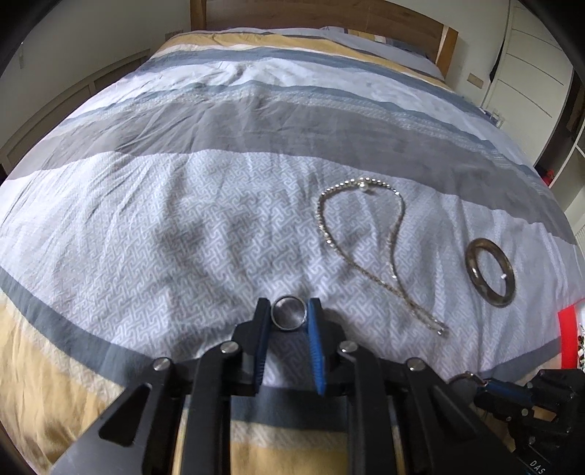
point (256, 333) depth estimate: 4 inches
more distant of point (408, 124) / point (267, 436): point (408, 124)
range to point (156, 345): 4 inches
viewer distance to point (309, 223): 6 inches
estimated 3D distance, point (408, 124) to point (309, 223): 11 inches
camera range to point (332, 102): 12 inches
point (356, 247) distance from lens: 6 inches
